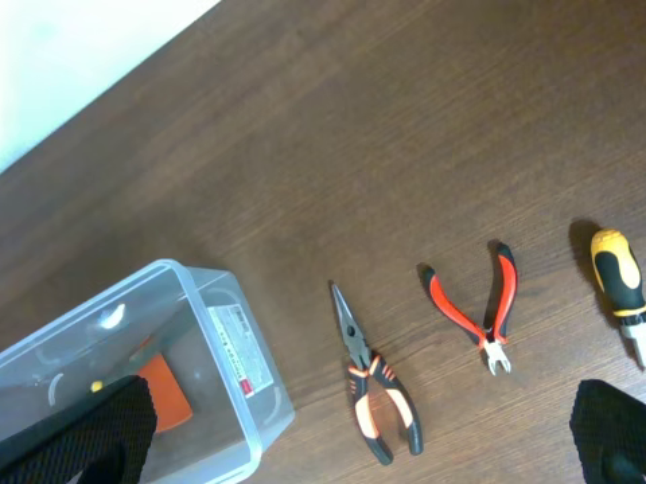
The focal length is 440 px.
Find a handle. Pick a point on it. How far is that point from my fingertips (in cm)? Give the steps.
Where the fingertips would meet: at (361, 400), depth ~ 9.5 cm
Handle: at (615, 264), depth ~ 33.1 cm
Ahead = object depth - fingertip depth = 33.1 - 9.5 = 23.6 cm
Right of the fingertips ~ 19.3 cm
Down from the fingertips ~ -1.7 cm
Straight-line distance = sqrt(ahead**2 + right**2 + down**2) = sqrt(23.6**2 + 19.3**2 + (-1.7)**2) = 30.5 cm
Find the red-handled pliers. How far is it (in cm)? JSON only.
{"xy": [487, 338], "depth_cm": 37.3}
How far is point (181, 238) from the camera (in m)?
0.47
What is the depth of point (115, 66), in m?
0.48
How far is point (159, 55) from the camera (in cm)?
48.6
